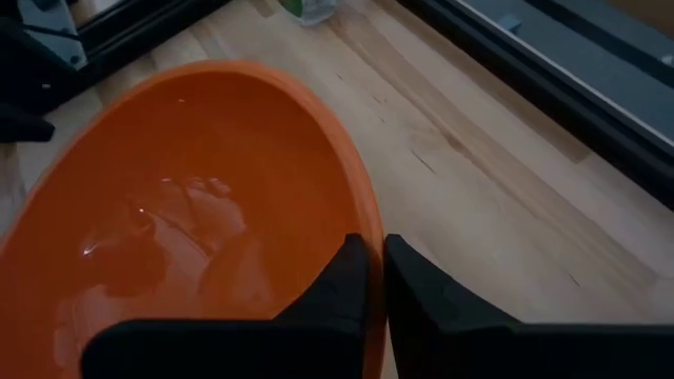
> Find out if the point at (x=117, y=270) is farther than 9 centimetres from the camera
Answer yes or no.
yes
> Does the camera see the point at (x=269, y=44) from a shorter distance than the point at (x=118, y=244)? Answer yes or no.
no
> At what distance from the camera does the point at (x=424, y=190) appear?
24.3 centimetres
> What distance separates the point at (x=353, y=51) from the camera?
31.3 centimetres
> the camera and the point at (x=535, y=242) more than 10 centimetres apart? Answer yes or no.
yes
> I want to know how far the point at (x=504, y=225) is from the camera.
22.3 centimetres
